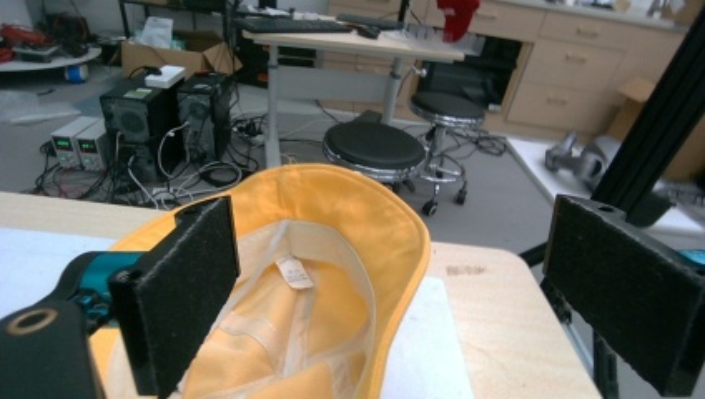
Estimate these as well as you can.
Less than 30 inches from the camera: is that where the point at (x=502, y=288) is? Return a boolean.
True
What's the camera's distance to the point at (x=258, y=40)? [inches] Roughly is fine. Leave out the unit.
45
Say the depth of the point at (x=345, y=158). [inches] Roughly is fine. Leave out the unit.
40
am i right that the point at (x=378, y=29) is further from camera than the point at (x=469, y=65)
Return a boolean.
False
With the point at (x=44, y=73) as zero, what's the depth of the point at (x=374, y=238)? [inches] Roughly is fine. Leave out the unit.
-81
